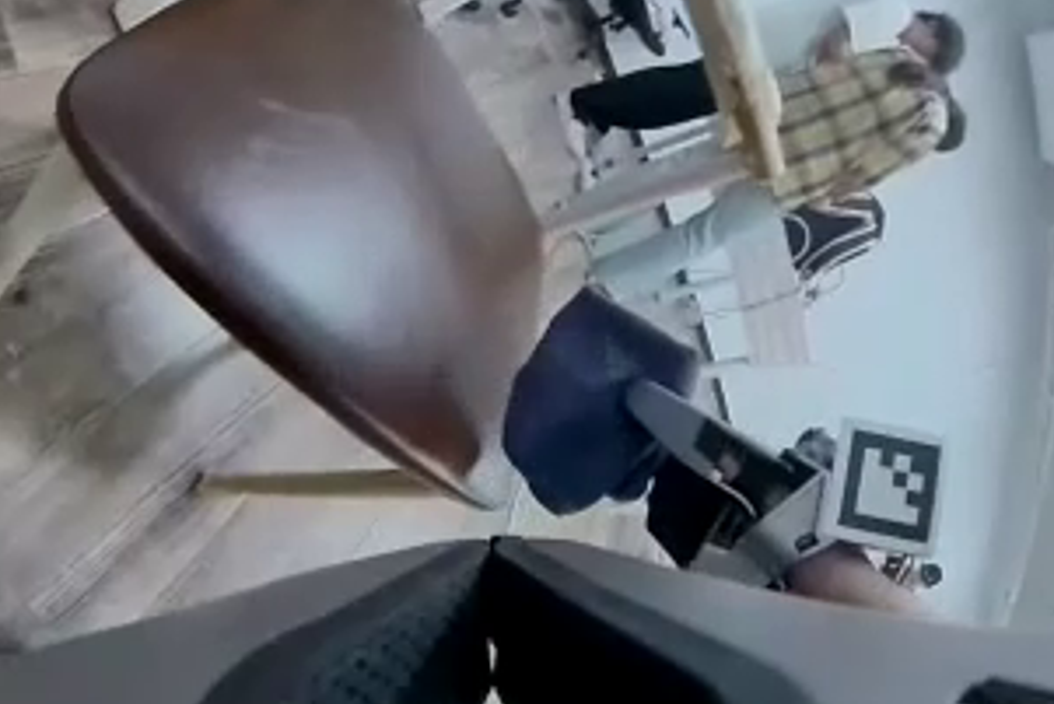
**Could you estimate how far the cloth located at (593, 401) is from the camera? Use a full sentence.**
Measured from the camera, the cloth located at (593, 401) is 33.4 centimeters away.

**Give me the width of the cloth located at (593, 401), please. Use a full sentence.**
Width-wise, the cloth located at (593, 401) comes in at 11.3 centimeters.

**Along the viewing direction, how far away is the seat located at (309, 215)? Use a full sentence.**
The distance between the lens and the seat located at (309, 215) is 28.6 centimeters.

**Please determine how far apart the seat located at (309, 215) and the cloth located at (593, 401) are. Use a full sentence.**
A string stretched from the seat located at (309, 215) to the cloth located at (593, 401) would measure 20.8 centimeters.

